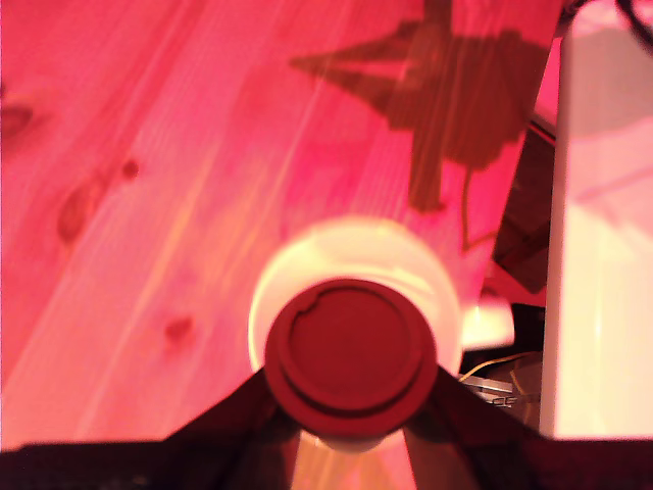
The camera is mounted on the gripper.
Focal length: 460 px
What depth would a depth sensor at the camera report for the spot at 318,18?
Answer:
32.0cm
What depth would a depth sensor at the camera report for the dark red coffee capsule at 351,357?
Answer:
8.3cm
What depth would a depth sensor at the camera report for the coffee cup at 305,259?
Answer:
19.3cm
What depth would a depth sensor at the camera report for the spot at 570,447?
Answer:
5.6cm
